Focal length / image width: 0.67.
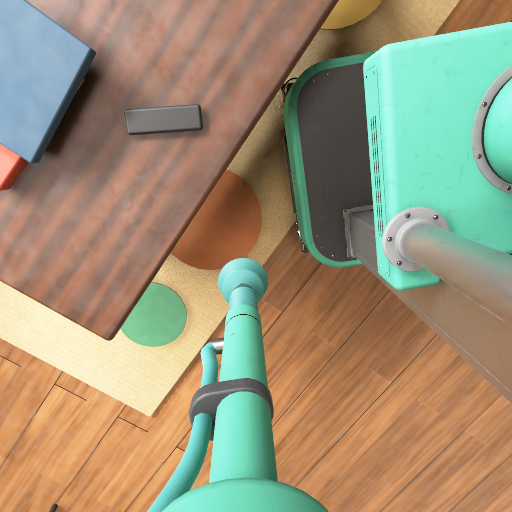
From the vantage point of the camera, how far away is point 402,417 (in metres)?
1.480

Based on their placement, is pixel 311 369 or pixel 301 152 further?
pixel 311 369

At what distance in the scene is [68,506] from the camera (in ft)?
5.107

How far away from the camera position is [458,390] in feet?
4.760

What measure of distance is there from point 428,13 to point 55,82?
1065 mm

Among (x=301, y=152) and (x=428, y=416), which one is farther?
(x=428, y=416)

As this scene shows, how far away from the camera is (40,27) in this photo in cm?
55.0

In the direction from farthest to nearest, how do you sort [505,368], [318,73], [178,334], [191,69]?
[178,334] > [318,73] > [191,69] > [505,368]

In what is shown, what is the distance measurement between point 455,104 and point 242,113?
0.358 meters

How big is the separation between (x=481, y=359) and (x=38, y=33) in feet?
2.622

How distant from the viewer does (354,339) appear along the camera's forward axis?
1367 mm

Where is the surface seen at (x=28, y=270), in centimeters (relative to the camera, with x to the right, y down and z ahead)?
(-47.0, 3.0, 72.2)

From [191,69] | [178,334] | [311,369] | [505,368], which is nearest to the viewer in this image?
[505,368]

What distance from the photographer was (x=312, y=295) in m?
1.308

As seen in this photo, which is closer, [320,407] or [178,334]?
[178,334]

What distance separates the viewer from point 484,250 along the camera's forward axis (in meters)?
0.331

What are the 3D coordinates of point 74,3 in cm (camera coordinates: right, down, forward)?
(-30.8, -42.8, 59.3)

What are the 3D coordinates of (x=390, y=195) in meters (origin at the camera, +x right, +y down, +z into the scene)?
(0.179, -0.081, 0.466)

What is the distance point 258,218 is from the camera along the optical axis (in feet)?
3.928

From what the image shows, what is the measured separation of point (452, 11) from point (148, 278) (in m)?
1.173

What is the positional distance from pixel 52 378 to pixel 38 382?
5.9 centimetres

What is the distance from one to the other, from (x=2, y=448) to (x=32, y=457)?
0.408 feet

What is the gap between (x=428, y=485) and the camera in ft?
5.225
